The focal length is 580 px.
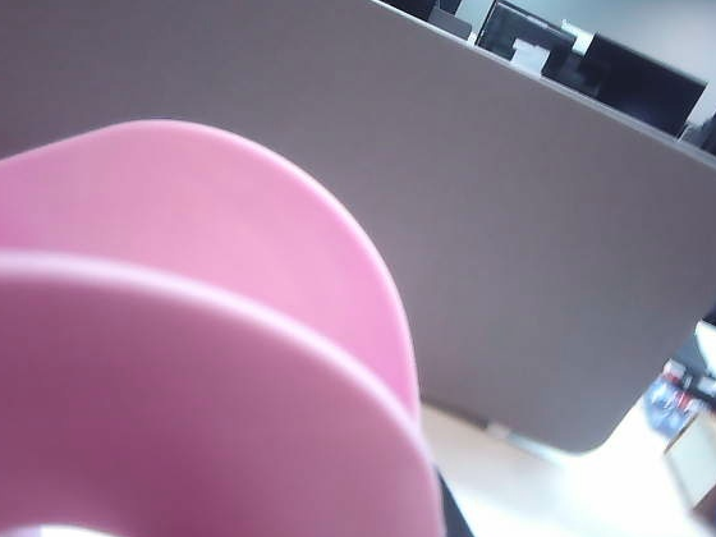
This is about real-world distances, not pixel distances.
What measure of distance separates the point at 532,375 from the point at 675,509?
0.856 feet

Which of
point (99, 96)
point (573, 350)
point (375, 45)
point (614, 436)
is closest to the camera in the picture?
point (375, 45)

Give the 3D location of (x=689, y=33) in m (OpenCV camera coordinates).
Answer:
(2.441, -1.727, 4.179)

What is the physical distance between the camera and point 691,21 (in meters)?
4.153

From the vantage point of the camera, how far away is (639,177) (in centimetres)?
48.1

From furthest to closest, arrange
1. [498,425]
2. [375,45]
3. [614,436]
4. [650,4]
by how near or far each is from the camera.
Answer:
[650,4], [614,436], [498,425], [375,45]

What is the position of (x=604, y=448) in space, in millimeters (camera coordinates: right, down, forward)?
(303, 221, 708)

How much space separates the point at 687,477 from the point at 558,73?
2900 mm

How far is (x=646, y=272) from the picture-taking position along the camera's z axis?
520mm

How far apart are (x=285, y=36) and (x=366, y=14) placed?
0.067 meters

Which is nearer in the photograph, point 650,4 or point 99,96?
point 99,96

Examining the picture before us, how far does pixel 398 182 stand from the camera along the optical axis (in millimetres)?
513

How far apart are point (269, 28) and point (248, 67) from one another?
36mm

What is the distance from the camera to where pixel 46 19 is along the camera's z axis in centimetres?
48.9

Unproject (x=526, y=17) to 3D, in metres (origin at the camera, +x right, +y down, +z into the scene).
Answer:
(0.925, -1.383, 3.163)

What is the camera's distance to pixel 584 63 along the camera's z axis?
10.242ft

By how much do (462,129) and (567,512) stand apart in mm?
392

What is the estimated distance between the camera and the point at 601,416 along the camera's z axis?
60.5cm

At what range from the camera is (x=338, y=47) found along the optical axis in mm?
468

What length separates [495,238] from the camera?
525 mm

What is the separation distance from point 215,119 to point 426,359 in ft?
1.015

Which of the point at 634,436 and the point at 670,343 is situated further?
the point at 634,436
